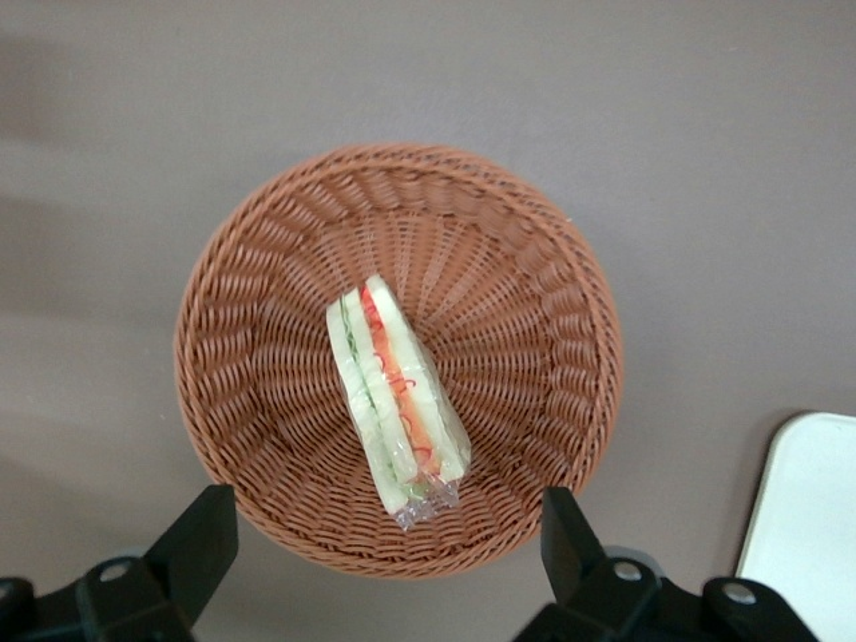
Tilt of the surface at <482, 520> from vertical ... 32 degrees
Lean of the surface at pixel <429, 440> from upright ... 57 degrees
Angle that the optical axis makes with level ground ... 81 degrees
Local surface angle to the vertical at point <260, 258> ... 28 degrees
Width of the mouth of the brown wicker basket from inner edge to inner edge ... 273 mm
